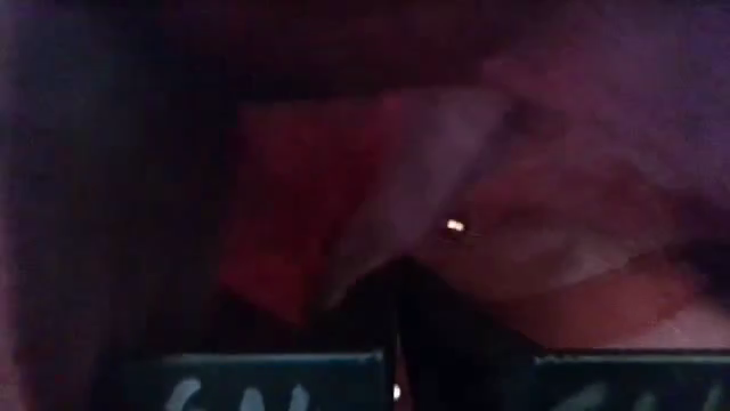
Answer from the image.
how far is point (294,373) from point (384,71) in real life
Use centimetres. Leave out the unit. 6
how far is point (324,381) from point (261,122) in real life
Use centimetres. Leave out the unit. 5
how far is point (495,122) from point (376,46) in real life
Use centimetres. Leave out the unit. 3
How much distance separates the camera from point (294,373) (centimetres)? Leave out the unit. 3
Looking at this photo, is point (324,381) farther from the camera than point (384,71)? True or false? false
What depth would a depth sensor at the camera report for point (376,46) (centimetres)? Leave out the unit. 7
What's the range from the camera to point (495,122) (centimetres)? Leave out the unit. 8
